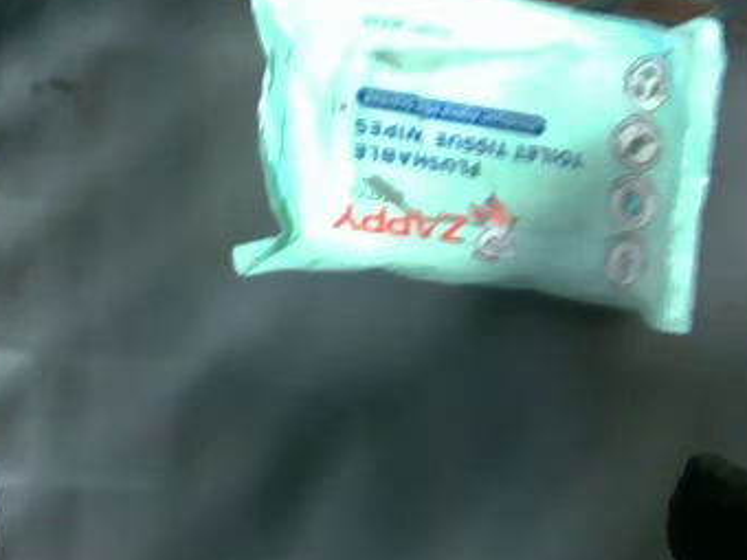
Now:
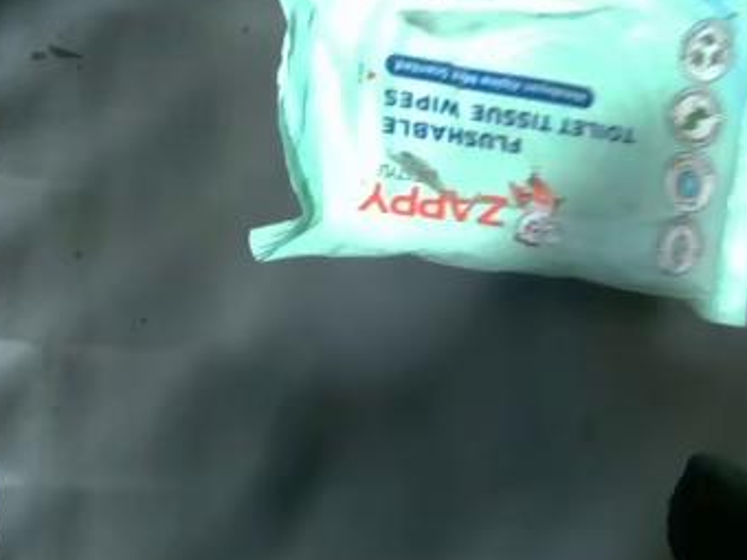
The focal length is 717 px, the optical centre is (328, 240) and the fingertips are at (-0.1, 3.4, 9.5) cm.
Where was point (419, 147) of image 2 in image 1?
[387, 171]
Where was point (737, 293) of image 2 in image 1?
[679, 302]
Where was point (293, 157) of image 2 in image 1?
[272, 180]
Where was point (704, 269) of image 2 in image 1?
[648, 280]
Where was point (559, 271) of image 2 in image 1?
[516, 283]
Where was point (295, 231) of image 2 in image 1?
[275, 248]
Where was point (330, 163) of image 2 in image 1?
[306, 186]
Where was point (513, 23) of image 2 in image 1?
[472, 59]
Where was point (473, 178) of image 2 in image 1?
[436, 199]
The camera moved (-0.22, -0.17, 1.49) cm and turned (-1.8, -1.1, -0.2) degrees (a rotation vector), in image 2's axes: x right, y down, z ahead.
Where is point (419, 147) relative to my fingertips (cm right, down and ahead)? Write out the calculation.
In image 1: (387, 171)
Lens distortion: small
Corrected for the turn = (387, 171) rotated by (1.8, 1.1, 0.2) degrees = (401, 148)
Disparity in x = 401 - 419 = -18 px
Pixels from centre = 401 - 328 = 73 px
Depth = (focal length · move right - pixels from centre · move ahead) / disparity = (717 · (-0.22) - 73 · 1.49) / (-18) = (-157.74 - 108.77) / (-18) = -266.51 / (-18) = 14.8 cm
Right of the camera = (x - centre x) · depth / focal length = (419 - 328) · 14.8 / 717 = 1.9 cm
Down from the camera = (y - centre y) · depth / focal length = (147 - 240) · 14.8 / 717 = -1.9 cm
From the fingertips = (right, down, depth) - fingertips = (1.9, -1.9, 14.8) - (-0.1, 3.4, 9.5) = (2.0, -5.3, 5.3) cm
Between the fingers? no
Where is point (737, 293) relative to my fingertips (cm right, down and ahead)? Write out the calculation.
In image 1: (679, 302)
Lens distortion: small
Corrected for the turn = (679, 302) rotated by (1.8, 1.1, 0.2) degrees = (695, 281)
Disparity in x = 695 - 737 = -42 px
Pixels from centre = 695 - 328 = 367 px
Depth = (focal length · move right - pixels from centre · move ahead) / disparity = (717 · (-0.22) - 367 · 1.49) / (-42) = (-157.74 - 546.83) / (-42) = -704.57 / (-42) = 16.8 cm
Right of the camera = (x - centre x) · depth / focal length = (737 - 328) · 16.8 / 717 = 9.6 cm
Down from the camera = (y - centre y) · depth / focal length = (293 - 240) · 16.8 / 717 = 1.2 cm
From the fingertips = (right, down, depth) - fingertips = (9.6, 1.2, 16.8) - (-0.1, 3.4, 9.5) = (9.7, -2.2, 7.3) cm
Between the fingers? no
